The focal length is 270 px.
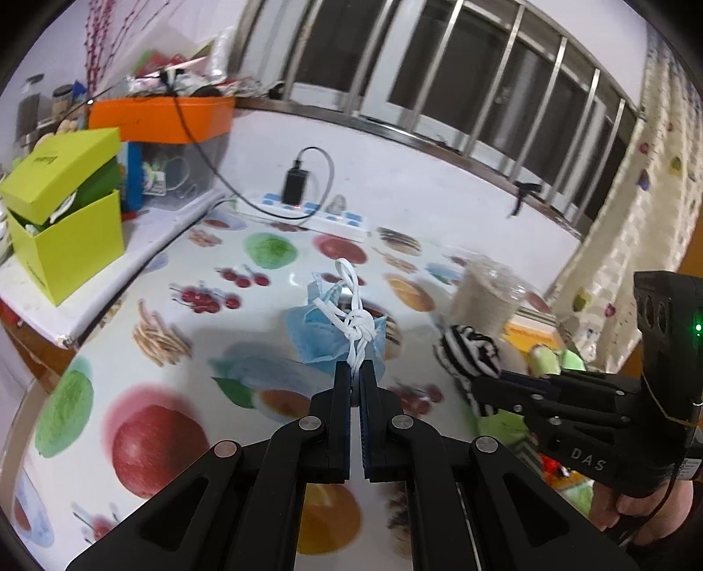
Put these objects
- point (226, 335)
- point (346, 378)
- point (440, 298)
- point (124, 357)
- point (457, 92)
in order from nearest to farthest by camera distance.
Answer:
point (346, 378) → point (124, 357) → point (226, 335) → point (440, 298) → point (457, 92)

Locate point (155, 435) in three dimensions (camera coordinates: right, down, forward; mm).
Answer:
(-148, 103, 145)

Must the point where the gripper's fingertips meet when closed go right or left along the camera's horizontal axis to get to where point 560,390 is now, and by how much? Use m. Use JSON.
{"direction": "right", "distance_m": 0.148}

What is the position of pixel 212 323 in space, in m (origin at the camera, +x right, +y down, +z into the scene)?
(-0.140, 0.025, 0.249)

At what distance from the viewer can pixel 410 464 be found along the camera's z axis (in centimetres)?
6.1

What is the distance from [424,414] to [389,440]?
19.8 centimetres

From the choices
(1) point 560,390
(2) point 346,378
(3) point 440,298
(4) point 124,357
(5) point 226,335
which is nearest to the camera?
(2) point 346,378

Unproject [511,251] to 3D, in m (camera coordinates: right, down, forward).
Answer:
(0.434, -0.129, 0.633)

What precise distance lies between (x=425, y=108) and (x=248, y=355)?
629 millimetres

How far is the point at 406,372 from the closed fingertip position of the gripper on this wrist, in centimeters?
17.1

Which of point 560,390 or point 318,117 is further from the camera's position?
point 318,117

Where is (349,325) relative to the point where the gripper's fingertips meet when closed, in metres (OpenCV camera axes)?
(0.000, -0.024, -0.021)

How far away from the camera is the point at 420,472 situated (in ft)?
0.175

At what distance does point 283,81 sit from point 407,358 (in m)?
0.607

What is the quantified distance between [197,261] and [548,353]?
47.4 cm

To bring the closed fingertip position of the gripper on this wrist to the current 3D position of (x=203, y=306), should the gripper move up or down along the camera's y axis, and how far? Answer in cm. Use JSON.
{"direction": "up", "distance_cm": 2.6}

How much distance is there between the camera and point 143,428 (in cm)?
14.3

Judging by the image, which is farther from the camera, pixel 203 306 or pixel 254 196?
pixel 254 196

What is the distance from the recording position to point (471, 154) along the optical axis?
0.510 meters

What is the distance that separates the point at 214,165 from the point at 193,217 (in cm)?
17.7

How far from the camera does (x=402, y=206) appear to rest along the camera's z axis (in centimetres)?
58.2

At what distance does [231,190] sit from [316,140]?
0.228 m

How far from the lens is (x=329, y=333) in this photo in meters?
0.119

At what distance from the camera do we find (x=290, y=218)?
437 millimetres

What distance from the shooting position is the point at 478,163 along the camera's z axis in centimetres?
55.9

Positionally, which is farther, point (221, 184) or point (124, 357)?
point (221, 184)

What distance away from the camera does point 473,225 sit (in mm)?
600
